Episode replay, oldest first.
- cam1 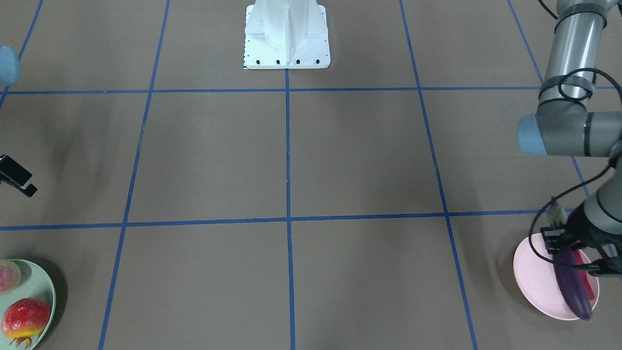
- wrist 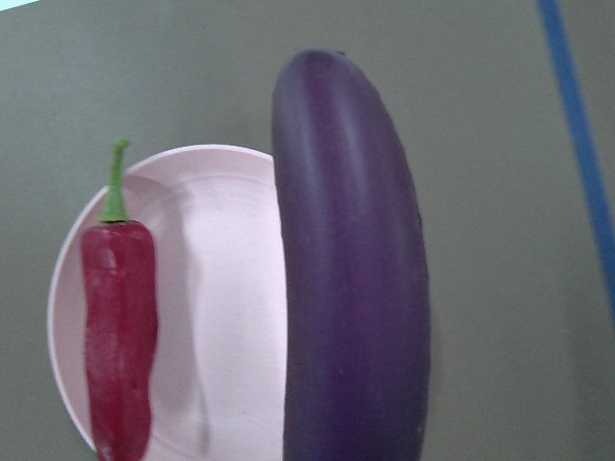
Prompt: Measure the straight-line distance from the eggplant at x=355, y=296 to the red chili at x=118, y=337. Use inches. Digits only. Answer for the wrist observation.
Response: 8.2

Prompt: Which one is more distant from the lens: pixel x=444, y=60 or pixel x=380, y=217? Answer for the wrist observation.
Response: pixel x=444, y=60

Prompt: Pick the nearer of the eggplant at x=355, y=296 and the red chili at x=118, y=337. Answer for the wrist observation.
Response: eggplant

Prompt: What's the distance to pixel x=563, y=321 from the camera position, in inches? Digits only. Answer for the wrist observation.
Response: 9.9

